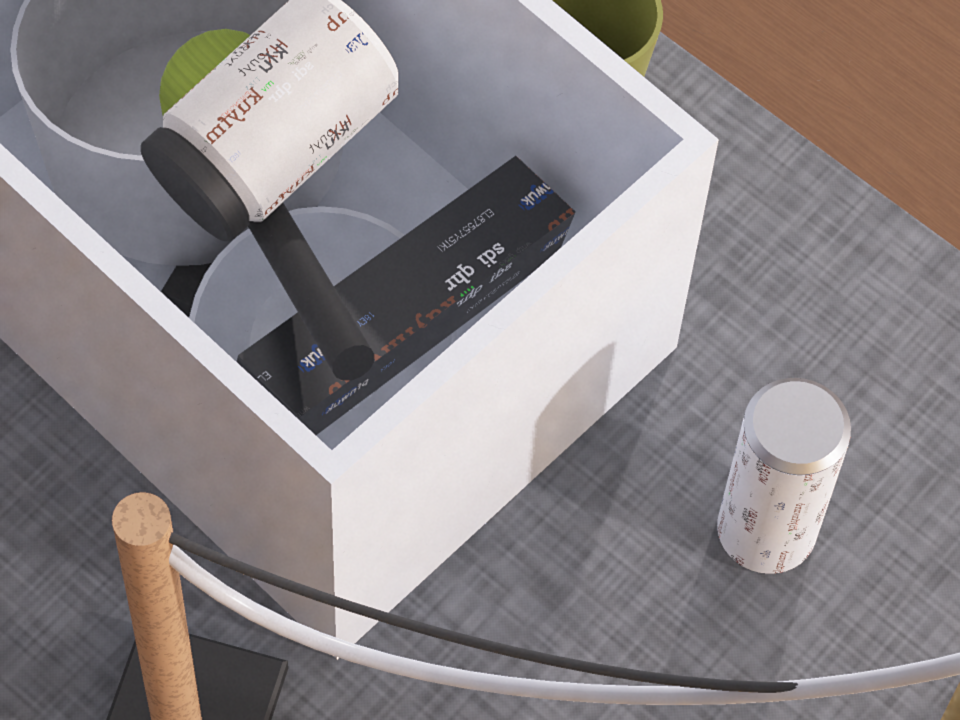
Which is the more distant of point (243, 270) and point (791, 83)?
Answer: point (791, 83)
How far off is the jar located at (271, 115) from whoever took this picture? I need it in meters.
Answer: about 1.42m
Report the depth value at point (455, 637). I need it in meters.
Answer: about 1.25m
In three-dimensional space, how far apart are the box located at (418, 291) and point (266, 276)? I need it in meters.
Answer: about 0.12m
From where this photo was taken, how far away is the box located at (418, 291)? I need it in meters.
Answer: about 1.48m
